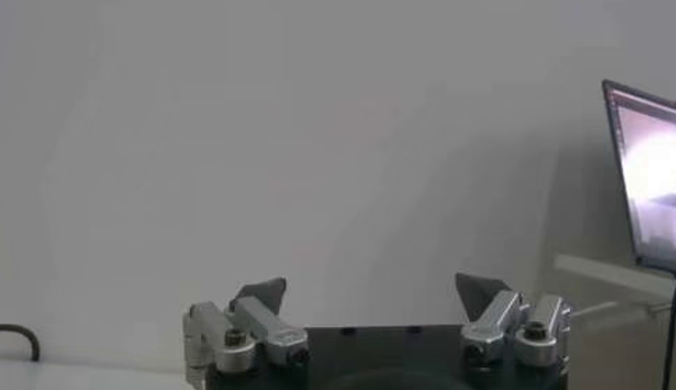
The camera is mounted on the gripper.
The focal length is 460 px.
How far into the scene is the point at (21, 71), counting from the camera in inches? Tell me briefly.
Estimated at 20.3 inches.
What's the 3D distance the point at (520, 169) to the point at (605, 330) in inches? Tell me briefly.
10.1 inches
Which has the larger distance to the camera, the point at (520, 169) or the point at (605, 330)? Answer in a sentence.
The point at (520, 169) lies farther out.
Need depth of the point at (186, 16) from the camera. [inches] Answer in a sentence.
I'd estimate 21.7 inches.
